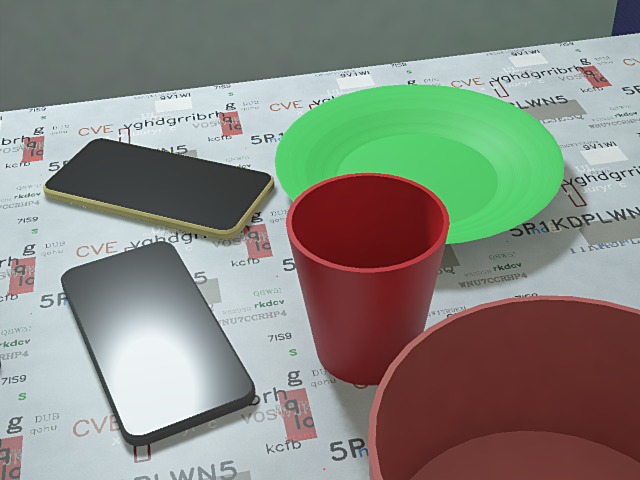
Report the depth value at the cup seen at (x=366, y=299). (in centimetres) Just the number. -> 46.6
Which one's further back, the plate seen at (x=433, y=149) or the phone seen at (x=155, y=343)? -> plate
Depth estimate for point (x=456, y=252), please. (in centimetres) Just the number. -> 61.0
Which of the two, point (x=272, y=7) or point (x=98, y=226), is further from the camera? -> point (x=272, y=7)
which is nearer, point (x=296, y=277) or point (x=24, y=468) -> point (x=24, y=468)
